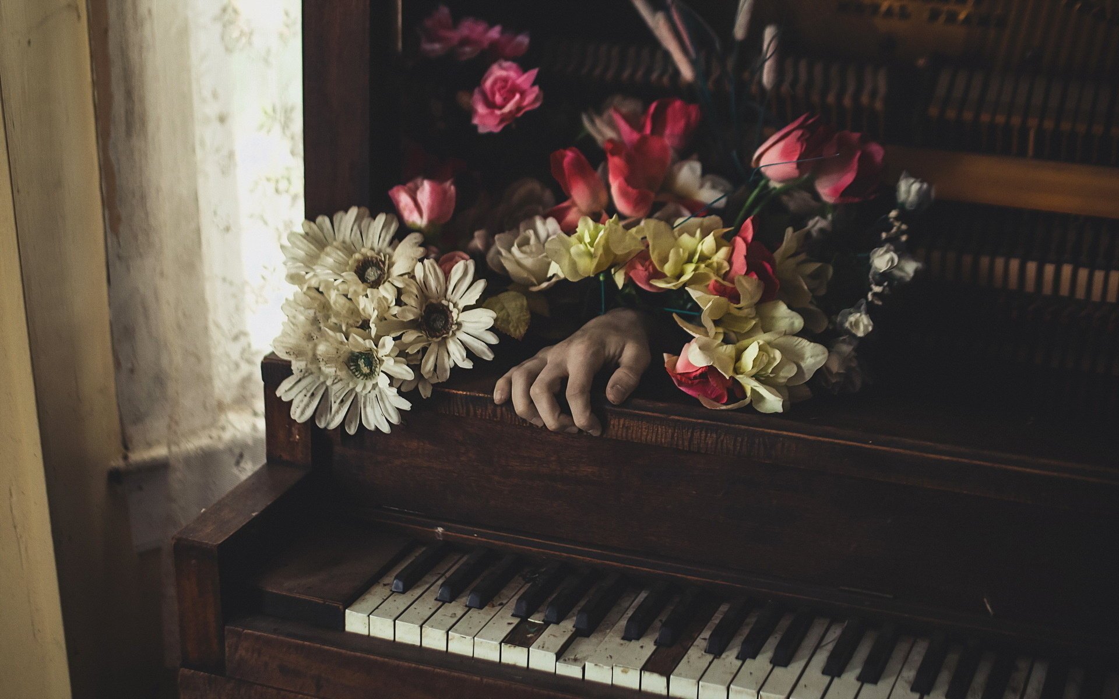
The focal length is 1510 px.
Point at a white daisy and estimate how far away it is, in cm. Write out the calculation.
Location: (444, 319)
Edge pixels: (433, 260), (450, 374)
Size in pixels = sqrt((450 - 433)^2 + (374 - 260)^2) = 115 px
Real size: about 10.6 cm
Depth = focal length * real size / size in pixels = 1510 * 10.6 / 115 = 139.2 cm
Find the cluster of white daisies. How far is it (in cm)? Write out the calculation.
Location: (373, 321)
Edge pixels: (301, 422), (422, 236)
Size in pixels = sqrt((422 - 301)^2 + (422 - 236)^2) = 222 px
Real size: about 20.6 cm
Depth = focal length * real size / size in pixels = 1510 * 20.6 / 222 = 140.1 cm
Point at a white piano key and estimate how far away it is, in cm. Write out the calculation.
Location: (593, 640)
Edge pixels: (560, 673), (636, 590)
Size in pixels = sqrt((636 - 560)^2 + (673 - 590)^2) = 113 px
Real size: about 9.9 cm
Depth = focal length * real size / size in pixels = 1510 * 9.9 / 113 = 132.3 cm
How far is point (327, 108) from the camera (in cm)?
143.1
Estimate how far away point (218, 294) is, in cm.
177.5
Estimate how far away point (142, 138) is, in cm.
167.0
